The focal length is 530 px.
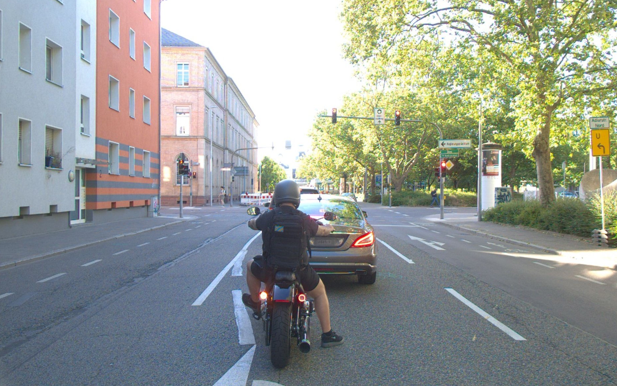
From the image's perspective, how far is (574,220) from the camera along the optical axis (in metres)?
17.2

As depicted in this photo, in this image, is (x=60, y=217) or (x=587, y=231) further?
(x=60, y=217)

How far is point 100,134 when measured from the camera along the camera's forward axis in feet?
72.8

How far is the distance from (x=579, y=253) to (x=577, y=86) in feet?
32.6

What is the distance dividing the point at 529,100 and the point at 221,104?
138ft

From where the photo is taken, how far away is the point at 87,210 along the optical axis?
2199 cm

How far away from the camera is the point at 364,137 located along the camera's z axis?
60.9 m

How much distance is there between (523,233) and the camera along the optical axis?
62.9ft

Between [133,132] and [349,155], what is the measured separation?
54.2 m

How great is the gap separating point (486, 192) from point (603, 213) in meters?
16.6

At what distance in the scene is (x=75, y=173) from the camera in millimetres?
19646

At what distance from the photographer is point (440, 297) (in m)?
7.84

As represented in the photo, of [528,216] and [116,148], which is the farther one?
[116,148]

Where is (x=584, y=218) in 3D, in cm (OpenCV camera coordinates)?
(861, 77, 1663)

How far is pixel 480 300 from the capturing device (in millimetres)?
7695

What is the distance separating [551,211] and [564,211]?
904 mm

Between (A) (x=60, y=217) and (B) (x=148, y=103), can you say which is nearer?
(A) (x=60, y=217)

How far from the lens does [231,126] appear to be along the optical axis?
211 feet

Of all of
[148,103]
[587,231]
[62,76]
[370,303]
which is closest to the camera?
[370,303]

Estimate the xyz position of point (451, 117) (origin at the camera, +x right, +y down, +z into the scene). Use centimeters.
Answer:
(1360, -682, 5061)

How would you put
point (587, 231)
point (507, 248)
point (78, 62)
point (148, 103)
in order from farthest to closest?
point (148, 103) > point (78, 62) > point (587, 231) > point (507, 248)

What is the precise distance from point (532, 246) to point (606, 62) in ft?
30.7

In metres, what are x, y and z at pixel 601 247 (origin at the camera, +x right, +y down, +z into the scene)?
(8.06, 1.41, 14.64)
